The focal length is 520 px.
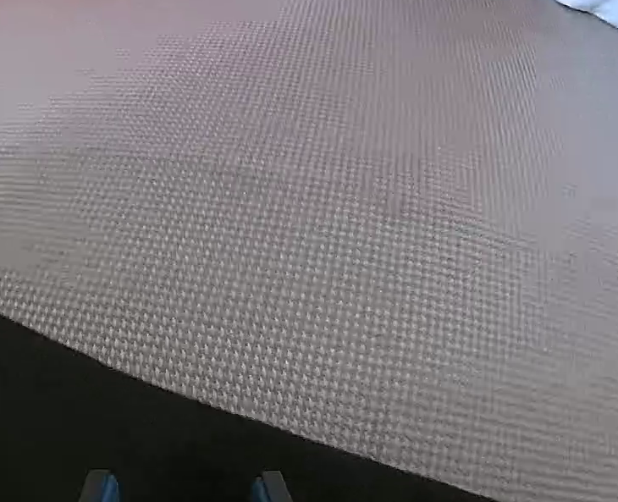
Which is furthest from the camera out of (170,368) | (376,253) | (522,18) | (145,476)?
(522,18)

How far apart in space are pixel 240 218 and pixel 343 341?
5.7 centimetres

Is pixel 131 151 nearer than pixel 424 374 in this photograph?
No

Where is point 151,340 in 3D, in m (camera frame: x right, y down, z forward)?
(-0.048, 0.027, 0.154)

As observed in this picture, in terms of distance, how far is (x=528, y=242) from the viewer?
0.193m

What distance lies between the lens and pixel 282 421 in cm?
14.4

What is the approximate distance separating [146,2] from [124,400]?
24.0 cm

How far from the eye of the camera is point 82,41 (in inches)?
9.77

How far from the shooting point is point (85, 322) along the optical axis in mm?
156

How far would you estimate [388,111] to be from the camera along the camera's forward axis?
227 millimetres

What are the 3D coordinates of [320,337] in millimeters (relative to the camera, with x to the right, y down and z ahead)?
(4, 26, 161)

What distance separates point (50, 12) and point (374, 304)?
0.258 metres

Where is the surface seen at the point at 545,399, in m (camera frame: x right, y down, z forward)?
(0.081, 0.044, 0.157)

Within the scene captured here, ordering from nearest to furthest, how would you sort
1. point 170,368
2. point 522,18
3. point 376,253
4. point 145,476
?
point 145,476 < point 170,368 < point 376,253 < point 522,18

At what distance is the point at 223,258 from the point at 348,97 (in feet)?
0.337

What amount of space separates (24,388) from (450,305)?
0.452ft

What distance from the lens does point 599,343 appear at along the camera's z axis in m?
0.172

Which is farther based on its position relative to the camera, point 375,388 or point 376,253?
point 376,253

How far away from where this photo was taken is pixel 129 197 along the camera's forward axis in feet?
0.611

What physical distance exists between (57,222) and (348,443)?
0.422 ft

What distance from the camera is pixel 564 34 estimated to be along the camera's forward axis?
30.5cm

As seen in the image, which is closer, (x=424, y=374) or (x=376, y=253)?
(x=424, y=374)

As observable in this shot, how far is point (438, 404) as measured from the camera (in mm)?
152
